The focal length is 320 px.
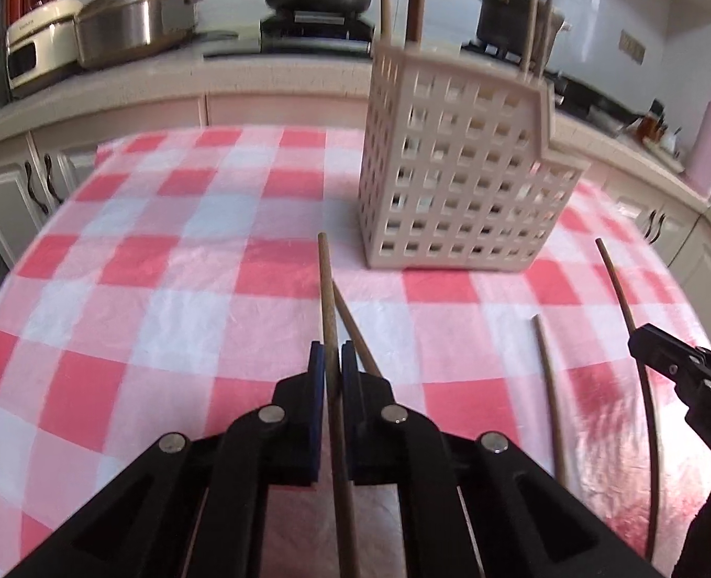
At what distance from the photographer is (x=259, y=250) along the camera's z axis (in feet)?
0.741

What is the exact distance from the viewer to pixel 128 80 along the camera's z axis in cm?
28.9

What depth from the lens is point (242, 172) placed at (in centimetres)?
30.1

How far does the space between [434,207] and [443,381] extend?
10.3cm

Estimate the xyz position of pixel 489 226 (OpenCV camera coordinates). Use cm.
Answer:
(9.2, -4.2, 20.5)

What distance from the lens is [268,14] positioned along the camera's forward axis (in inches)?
25.70

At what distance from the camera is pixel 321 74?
1.088 ft

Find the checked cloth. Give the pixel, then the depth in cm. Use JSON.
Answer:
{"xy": [177, 269], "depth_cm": 20.2}

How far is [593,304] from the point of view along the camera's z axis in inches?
9.32

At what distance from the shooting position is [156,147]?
33.5 cm

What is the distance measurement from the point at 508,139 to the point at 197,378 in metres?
0.217

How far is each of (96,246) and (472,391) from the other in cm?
30.0

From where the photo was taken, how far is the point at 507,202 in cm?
18.9

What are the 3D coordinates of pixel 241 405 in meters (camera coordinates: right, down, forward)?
(-0.057, 0.060, 0.149)

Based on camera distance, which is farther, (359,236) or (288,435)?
(359,236)

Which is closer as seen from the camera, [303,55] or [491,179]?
[491,179]

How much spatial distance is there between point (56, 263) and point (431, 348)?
0.302 m

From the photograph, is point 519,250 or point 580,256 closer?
point 519,250
